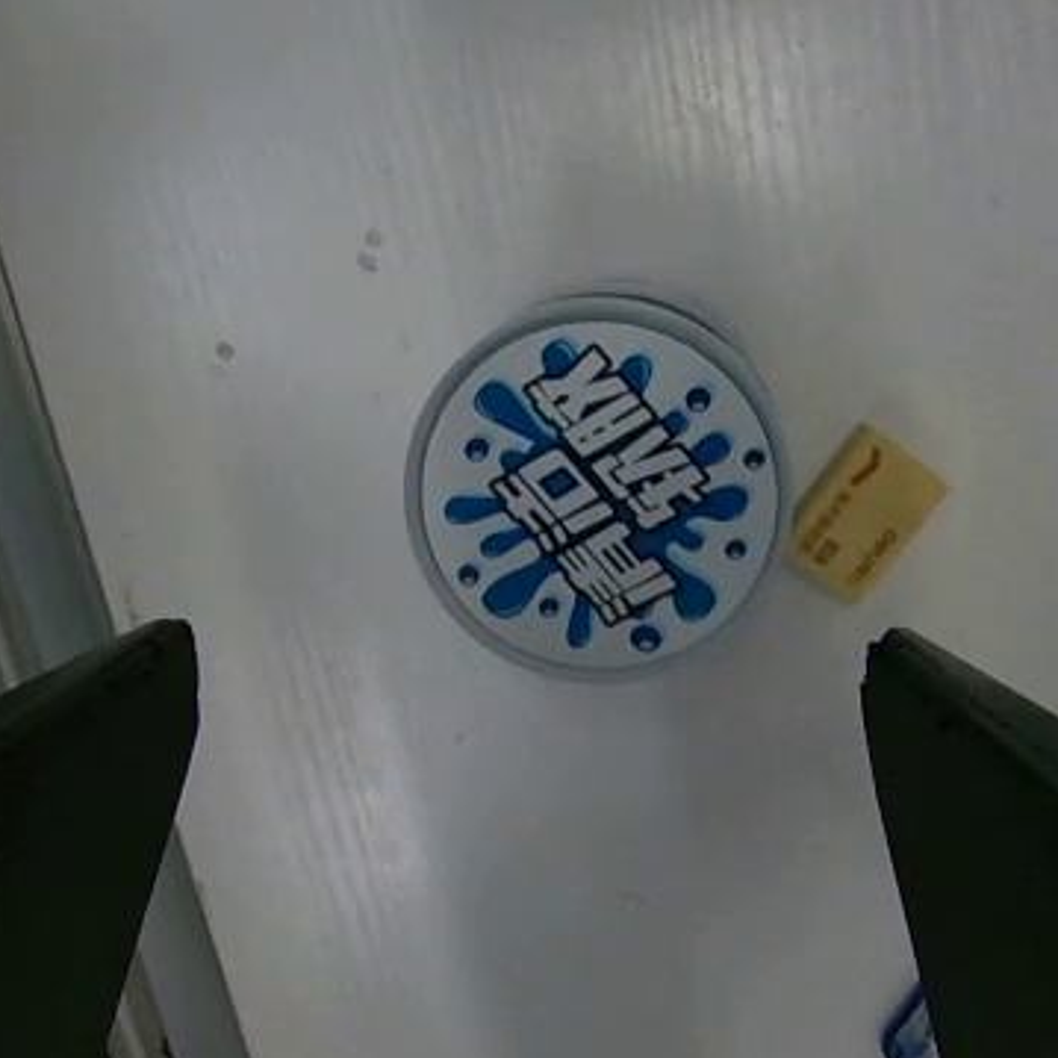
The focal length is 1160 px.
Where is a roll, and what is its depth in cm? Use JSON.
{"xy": [596, 502], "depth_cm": 18.9}
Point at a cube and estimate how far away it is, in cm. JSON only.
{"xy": [867, 517], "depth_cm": 24.4}
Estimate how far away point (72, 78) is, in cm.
24.7
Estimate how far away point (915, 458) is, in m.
0.250
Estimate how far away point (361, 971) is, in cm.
29.4
